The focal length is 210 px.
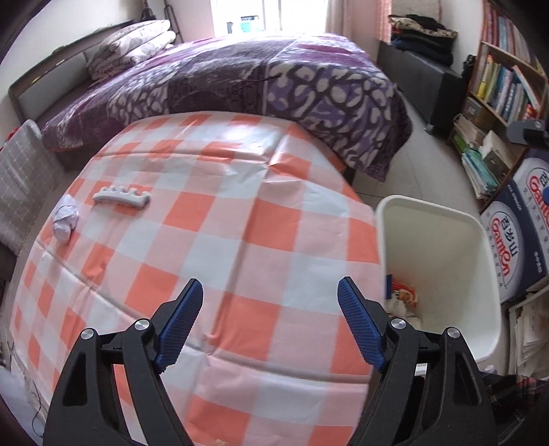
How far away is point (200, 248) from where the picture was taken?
224 millimetres

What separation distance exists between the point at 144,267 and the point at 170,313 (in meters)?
0.17

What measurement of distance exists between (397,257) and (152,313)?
1.253 feet

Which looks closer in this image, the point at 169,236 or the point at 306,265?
the point at 306,265

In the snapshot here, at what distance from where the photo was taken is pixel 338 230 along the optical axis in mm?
227

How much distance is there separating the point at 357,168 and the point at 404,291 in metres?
0.28

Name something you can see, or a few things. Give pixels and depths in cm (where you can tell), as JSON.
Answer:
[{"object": "crumpled white wad", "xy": [65, 219]}, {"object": "worktop", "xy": [240, 219], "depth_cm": 23.8}]

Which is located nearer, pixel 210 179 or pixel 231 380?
pixel 231 380

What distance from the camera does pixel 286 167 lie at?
0.29 meters

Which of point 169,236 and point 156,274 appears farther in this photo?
point 169,236

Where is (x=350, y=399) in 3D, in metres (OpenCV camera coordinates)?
(0.071, 0.153, 0.131)

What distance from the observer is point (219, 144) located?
31.5cm

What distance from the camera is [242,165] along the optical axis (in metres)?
0.28

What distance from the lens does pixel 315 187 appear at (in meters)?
0.27

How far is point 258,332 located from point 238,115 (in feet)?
1.30

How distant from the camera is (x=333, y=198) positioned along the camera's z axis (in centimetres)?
25.9

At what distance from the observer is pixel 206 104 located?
1.380ft

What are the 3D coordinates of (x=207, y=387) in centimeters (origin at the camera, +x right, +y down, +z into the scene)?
(-5.7, 14.4, 14.4)
